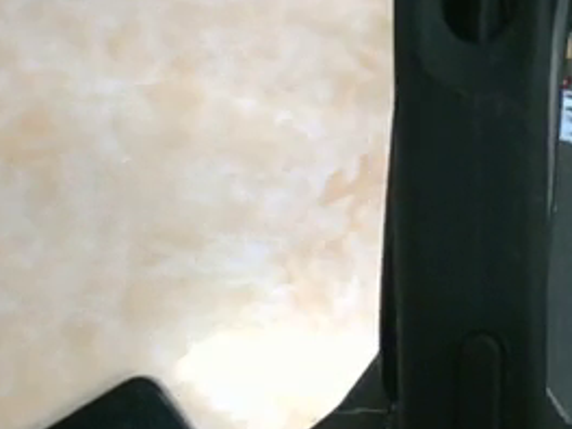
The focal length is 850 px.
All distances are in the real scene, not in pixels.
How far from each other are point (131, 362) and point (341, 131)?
0.190 meters

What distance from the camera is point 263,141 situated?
1.660 feet

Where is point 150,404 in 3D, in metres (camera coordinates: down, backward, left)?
(0.090, -0.414, 0.062)

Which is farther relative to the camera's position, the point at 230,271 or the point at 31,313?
the point at 230,271

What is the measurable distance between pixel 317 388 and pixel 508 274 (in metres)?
0.391

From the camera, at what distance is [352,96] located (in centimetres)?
53.8

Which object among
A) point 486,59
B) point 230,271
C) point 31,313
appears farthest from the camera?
point 230,271

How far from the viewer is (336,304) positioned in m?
0.472

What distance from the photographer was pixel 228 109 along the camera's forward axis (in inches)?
20.03

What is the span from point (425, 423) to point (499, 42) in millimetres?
31

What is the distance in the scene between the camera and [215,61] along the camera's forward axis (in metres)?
0.521

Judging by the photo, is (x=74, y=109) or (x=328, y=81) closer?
(x=74, y=109)

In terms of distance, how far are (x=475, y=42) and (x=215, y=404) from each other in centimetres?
38.4

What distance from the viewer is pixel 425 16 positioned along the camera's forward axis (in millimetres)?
64

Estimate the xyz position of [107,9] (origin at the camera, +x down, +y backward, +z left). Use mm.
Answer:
(-116, -516, 99)

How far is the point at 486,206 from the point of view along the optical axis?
6.5 cm

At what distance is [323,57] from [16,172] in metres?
0.197

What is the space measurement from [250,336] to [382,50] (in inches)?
8.67

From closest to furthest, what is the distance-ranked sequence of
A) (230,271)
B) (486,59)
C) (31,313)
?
(486,59) → (31,313) → (230,271)

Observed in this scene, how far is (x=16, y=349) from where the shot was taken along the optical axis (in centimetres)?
41.8

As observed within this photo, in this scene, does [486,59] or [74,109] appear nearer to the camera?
[486,59]

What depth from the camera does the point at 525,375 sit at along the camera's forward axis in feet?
0.217

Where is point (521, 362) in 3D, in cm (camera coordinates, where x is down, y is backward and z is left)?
(1.2, -6.6, -1.9)
